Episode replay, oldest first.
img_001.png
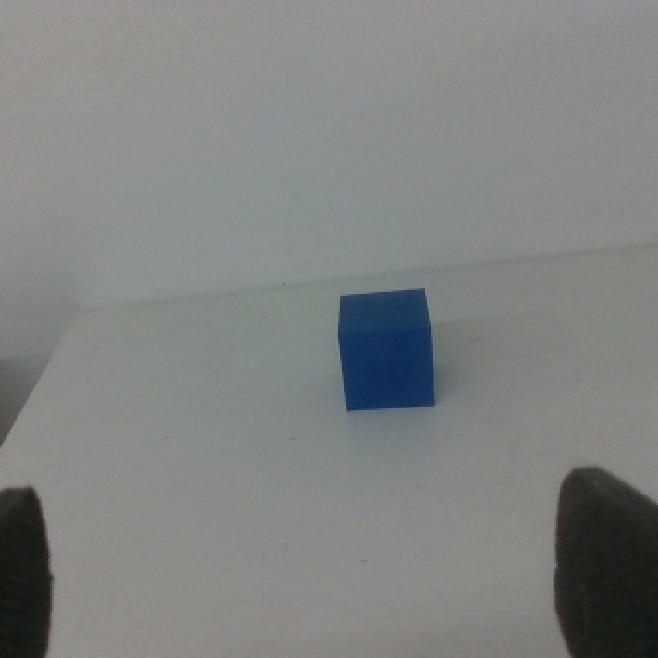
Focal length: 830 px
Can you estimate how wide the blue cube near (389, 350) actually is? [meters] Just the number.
0.049

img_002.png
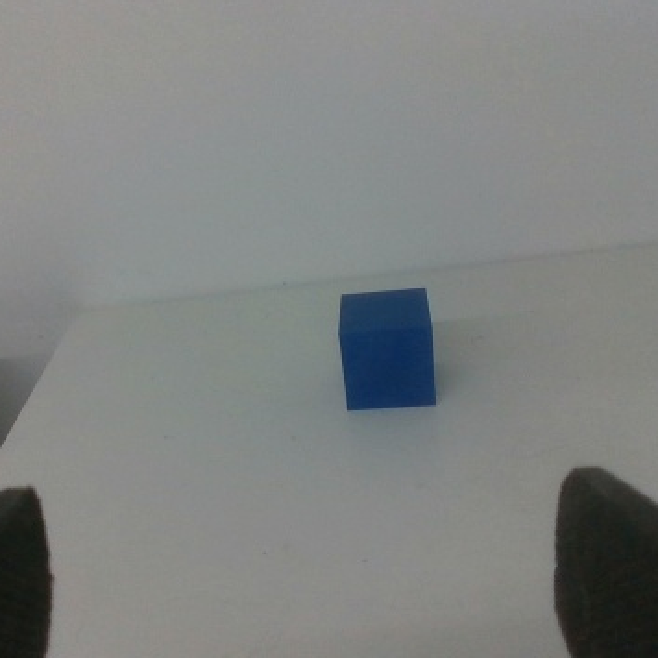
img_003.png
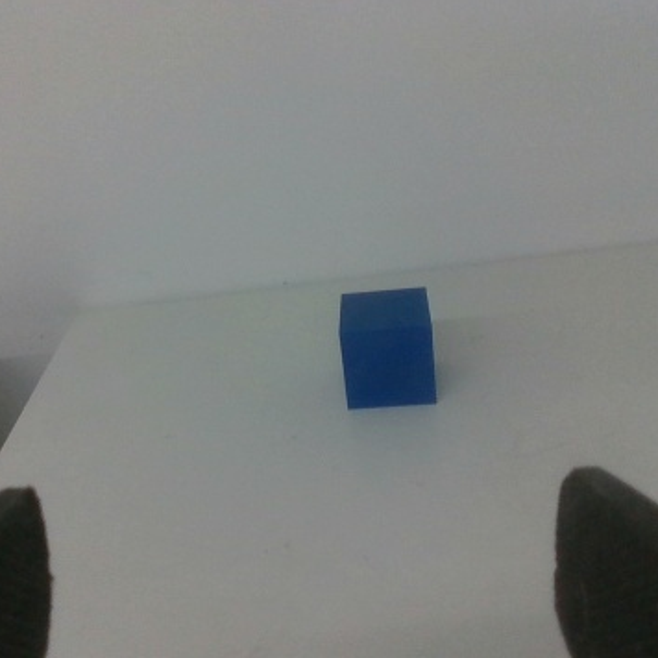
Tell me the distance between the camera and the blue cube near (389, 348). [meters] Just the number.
0.456

